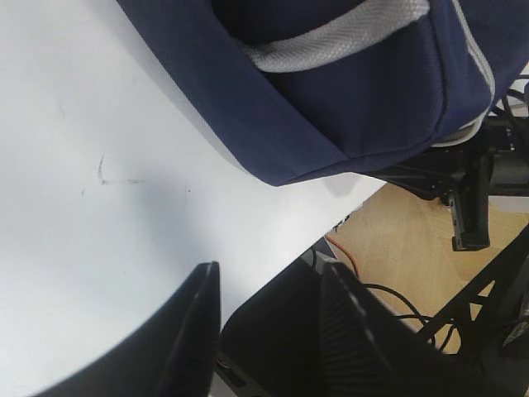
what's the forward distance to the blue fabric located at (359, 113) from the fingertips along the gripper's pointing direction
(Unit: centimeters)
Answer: Roughly 10.3 centimeters.
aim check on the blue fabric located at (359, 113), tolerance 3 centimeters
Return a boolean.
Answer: False
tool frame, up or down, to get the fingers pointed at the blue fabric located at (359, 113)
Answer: Up.
